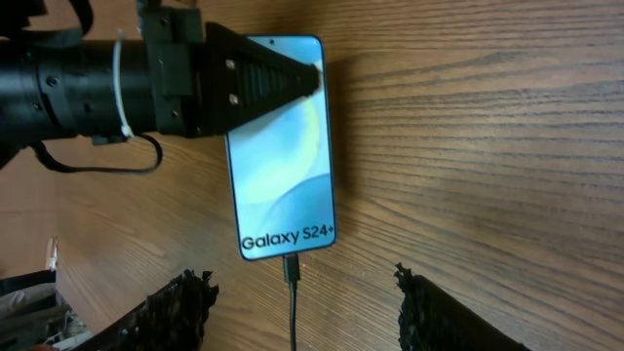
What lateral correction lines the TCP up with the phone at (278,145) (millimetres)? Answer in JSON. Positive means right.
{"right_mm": -23}
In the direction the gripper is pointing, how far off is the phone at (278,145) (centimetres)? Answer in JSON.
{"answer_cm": 13.9}
